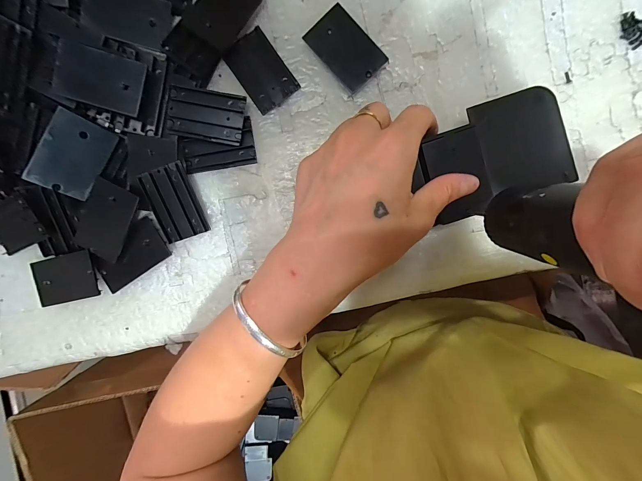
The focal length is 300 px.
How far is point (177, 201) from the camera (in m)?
0.223
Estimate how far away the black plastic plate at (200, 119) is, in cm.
22.4
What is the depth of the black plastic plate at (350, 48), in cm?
22.3
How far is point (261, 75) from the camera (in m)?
0.223
